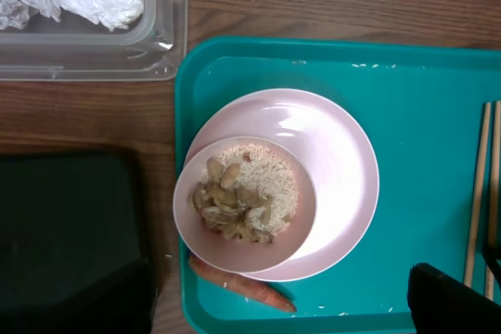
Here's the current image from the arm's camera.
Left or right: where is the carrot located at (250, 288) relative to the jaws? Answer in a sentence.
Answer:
The carrot located at (250, 288) lies to the gripper's left.
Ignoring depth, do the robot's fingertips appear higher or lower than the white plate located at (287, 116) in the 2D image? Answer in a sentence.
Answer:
In the 2D image, the robot's fingertips appear lower than the white plate located at (287, 116).
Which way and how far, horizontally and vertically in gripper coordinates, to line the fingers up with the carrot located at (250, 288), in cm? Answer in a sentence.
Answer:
To line the gripper up with the carrot located at (250, 288) in its own frame, it should move 3.3 cm left and 16.4 cm down.
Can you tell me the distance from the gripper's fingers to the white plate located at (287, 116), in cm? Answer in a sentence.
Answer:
The Euclidean distance from the gripper fingertips to the white plate located at (287, 116) is 20.8 cm.
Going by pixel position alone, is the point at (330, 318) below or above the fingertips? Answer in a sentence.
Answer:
In the 2D image, the point at (330, 318) is below the fingertips.
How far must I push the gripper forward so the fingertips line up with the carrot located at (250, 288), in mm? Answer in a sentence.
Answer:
Moving straight along its axis, the tool tip reaches the level of the carrot located at (250, 288) after 143 mm.
